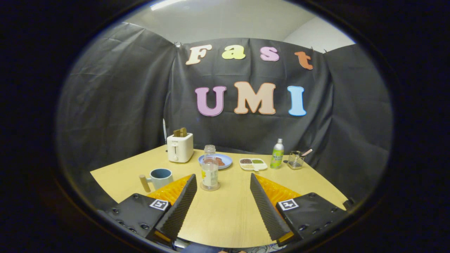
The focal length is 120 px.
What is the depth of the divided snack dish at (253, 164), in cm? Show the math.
Real size ≈ 15.4 cm
Edge pixels: (239, 164), (267, 164)
Apparent size = 267 − 239 = 28 px
Depth = focal length × real size / apparent size = 120 × 15.4 / 28 = 66.0 cm
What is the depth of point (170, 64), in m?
1.02
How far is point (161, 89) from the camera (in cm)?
101.2
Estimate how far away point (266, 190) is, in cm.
9.8
